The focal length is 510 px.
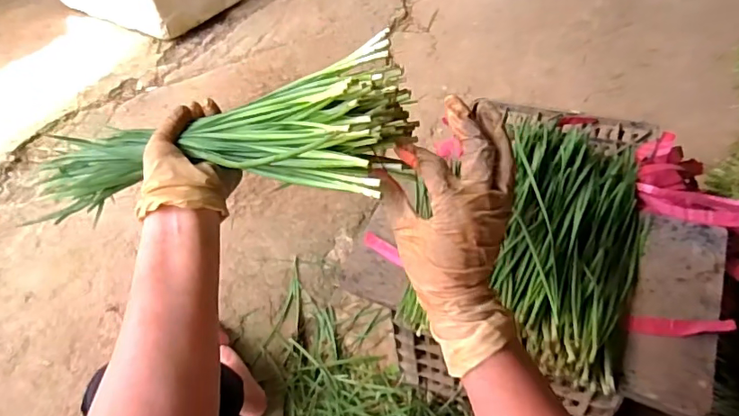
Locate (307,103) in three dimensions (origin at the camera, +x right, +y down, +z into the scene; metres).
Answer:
(-0.041, -0.069, 0.334)

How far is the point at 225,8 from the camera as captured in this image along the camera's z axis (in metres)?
1.647

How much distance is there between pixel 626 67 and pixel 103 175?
134.0 cm

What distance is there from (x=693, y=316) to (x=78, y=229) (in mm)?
1128

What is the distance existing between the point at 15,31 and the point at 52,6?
15.7 centimetres

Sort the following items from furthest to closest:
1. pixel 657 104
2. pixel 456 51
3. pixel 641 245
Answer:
pixel 456 51 → pixel 657 104 → pixel 641 245

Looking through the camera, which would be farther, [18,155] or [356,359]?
[18,155]

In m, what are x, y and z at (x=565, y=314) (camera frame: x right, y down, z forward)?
(0.213, 0.116, 0.550)

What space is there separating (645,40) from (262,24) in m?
1.134

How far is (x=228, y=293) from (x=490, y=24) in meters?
1.116

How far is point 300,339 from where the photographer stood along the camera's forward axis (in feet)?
3.123

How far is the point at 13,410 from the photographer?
0.867 m

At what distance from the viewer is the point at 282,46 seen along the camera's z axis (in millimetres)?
1511

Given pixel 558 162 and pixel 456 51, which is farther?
pixel 456 51

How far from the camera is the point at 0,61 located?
164.4 centimetres

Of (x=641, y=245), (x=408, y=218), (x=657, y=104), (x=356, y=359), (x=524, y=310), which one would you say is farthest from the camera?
(x=657, y=104)

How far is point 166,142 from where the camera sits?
16.36 inches

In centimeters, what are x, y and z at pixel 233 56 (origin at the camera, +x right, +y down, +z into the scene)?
(-40.2, -44.7, 149.1)

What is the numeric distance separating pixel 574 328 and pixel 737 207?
312 millimetres

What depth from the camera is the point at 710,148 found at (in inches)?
42.73

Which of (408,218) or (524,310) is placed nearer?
(408,218)

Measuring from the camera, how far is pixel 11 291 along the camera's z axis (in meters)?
1.002

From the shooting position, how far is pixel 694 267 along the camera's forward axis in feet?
2.072
